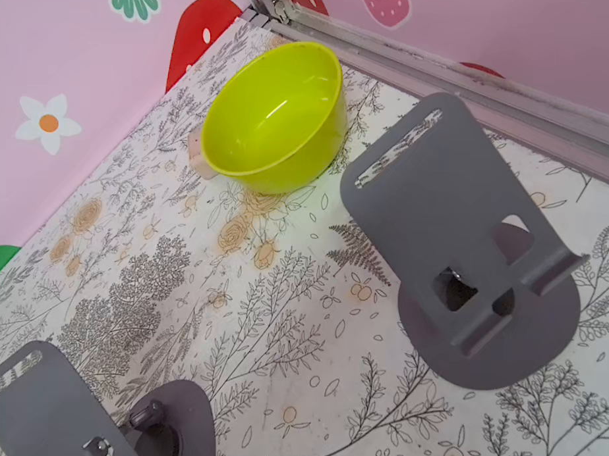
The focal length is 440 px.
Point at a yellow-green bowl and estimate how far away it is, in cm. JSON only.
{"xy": [272, 135], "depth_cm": 35.6}
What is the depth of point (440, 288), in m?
0.193
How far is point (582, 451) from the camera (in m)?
0.184
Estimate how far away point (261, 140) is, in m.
0.357
